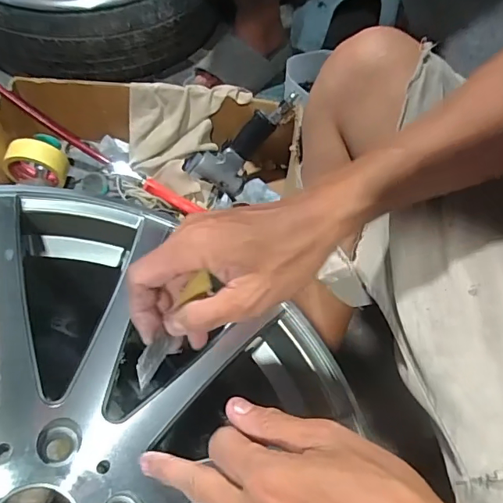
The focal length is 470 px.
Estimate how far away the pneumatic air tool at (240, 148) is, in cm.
79.5
